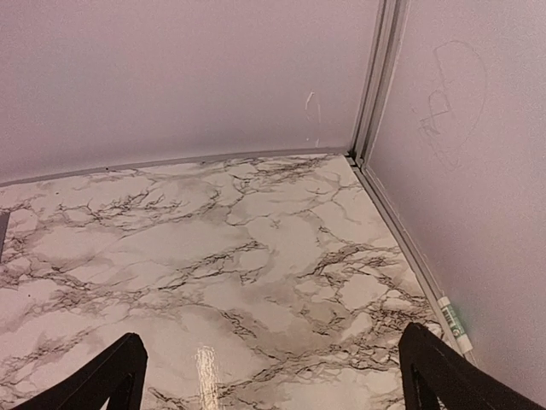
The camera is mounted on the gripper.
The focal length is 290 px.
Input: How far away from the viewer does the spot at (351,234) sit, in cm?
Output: 35.9
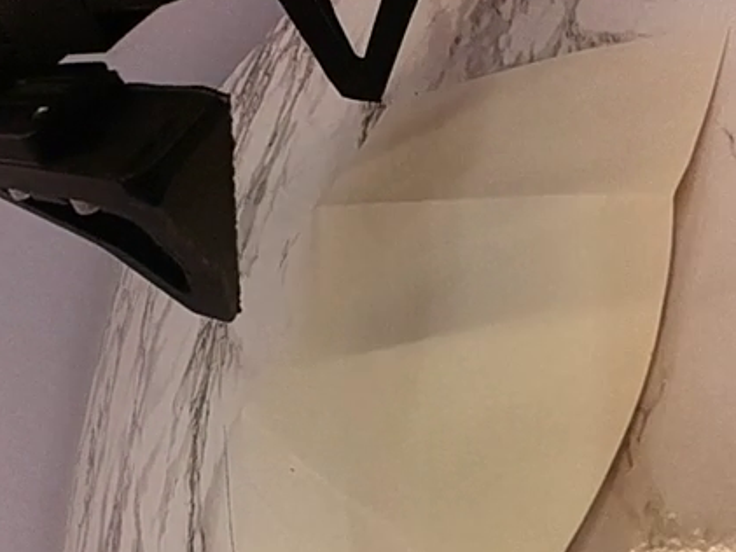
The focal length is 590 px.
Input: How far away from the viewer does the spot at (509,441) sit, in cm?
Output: 12.6
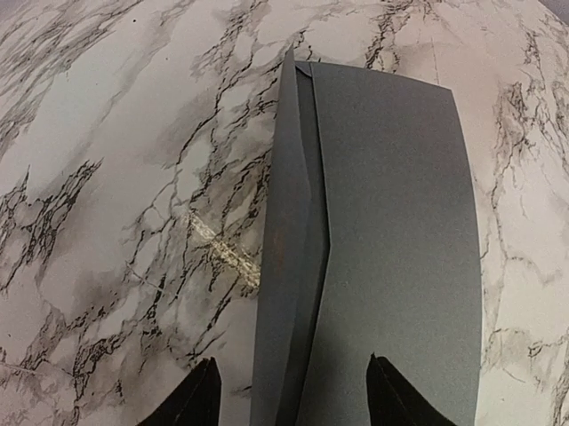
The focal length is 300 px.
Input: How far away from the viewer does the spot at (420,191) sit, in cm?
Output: 14.2
